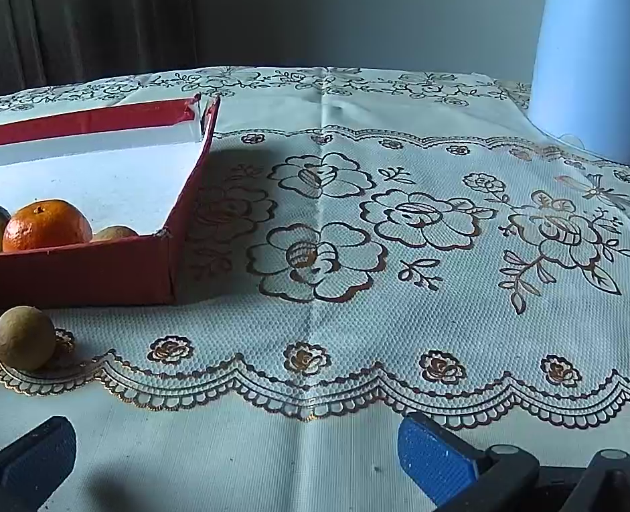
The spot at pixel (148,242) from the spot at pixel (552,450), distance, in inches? approx. 6.7 in
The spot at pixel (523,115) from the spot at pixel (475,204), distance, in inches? approx. 8.9 in
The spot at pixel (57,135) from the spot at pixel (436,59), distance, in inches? approx. 34.8 in
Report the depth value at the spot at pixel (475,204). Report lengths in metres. approx. 0.295 m
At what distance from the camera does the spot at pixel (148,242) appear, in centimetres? approx. 19.1 cm
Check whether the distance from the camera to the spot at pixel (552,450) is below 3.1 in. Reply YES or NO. NO
